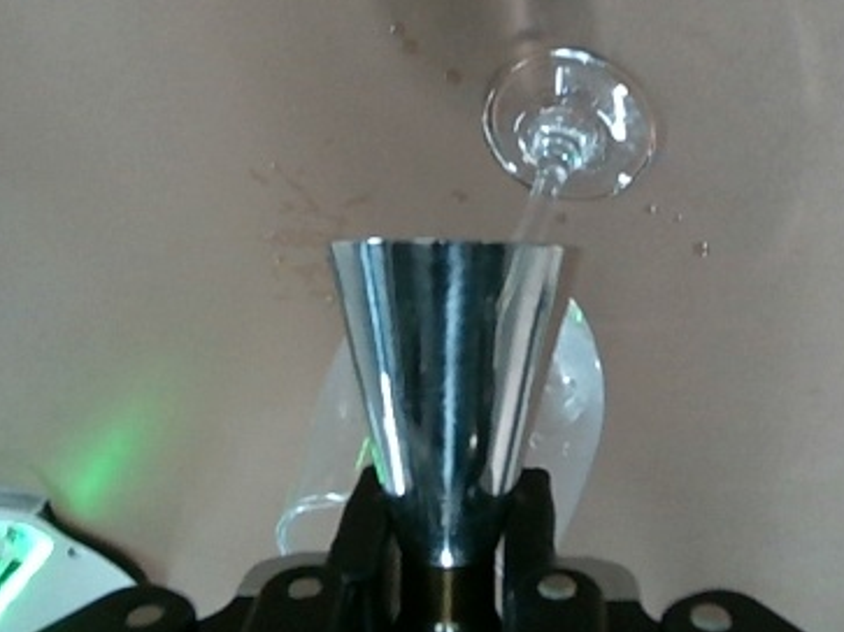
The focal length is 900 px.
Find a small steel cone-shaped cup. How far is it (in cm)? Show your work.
Position in the image: (452, 321)
Edge pixels: (436, 565), (448, 242)
Span in pixels = √((448 - 436)² + (565 - 242)²) = 323 px
Actual span ≈ 4.8 cm
Depth = focal length · actual span / span in pixels = 900 · 4.8 / 323 = 13.4 cm
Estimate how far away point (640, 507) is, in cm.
50.4
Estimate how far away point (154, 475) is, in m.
0.628
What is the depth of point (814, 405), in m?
0.419
